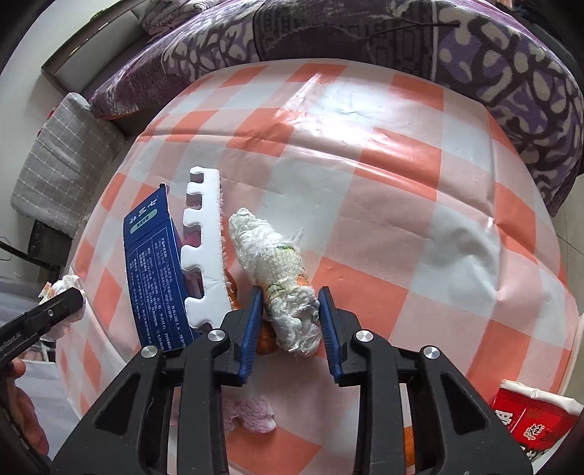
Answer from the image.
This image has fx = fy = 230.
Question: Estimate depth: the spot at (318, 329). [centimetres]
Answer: 10.8

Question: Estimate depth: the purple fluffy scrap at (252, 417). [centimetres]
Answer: 10.4

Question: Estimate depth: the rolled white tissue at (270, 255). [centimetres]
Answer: 11.6

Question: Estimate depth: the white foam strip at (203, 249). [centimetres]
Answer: 12.1

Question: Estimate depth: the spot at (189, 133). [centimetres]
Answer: 21.6

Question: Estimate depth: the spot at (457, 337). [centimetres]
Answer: 9.5

